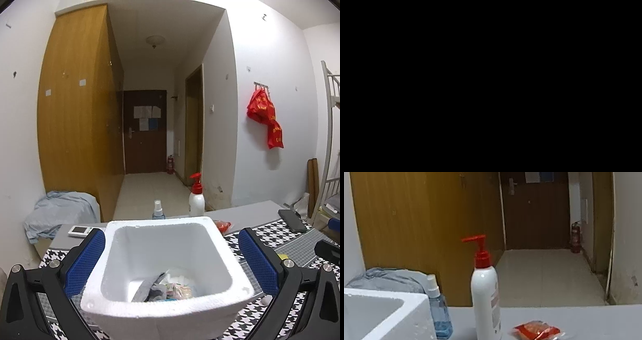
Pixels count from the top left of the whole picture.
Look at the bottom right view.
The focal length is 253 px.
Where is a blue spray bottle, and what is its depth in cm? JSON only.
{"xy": [439, 309], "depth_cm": 48.5}
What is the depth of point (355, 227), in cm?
161.5
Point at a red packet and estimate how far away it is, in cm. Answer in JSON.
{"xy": [537, 330], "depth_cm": 44.2}
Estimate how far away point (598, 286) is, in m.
2.388
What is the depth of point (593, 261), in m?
2.719
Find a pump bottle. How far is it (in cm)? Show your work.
Location: (485, 301)
Edges: (470, 294), (498, 290)
Size in the image = √((498 - 470)² + (294 - 290)²) = 28 px
Real size ≈ 4.9 cm
Distance = focal length × real size / size in the image = 253 × 4.9 / 28 = 44.3 cm
